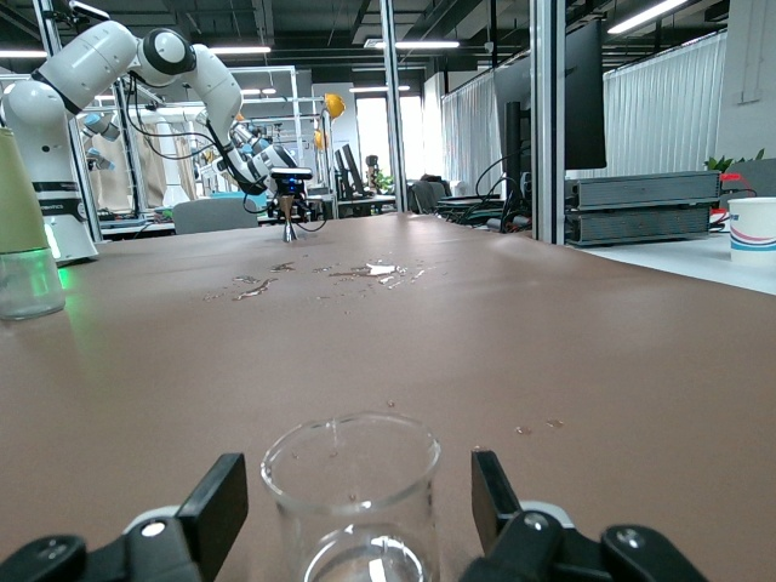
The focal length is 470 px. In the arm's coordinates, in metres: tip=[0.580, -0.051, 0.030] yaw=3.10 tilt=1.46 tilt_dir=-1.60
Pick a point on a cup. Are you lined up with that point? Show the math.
Cup: at (346, 478)
Going straight down, the gripper lands at: (366, 538)
Error right in the picture ≈ -0.011 m
Error up in the picture ≈ 0.039 m
Picture right, in the arm's axes = (cos(yaw), sin(yaw)) = (cos(3.10), sin(3.10)) = (-0.999, 0.042)
Picture up, in the arm's axes = (-sin(yaw), cos(yaw)) = (-0.042, -0.999)
Move = error right · picture right + error up · picture up = -0.011 · (-0.999, 0.042) + 0.039 · (-0.042, -0.999) = (0.009, -0.039) m
New position = tip + move = (0.580, -0.051) + (0.009, -0.039) = (0.589, -0.090) m
Length of the move = √(0.009² + (-0.039)²) = 0.040 m
Lined up (within 0.02 m)? 0.040 ≥ 0.02, so no
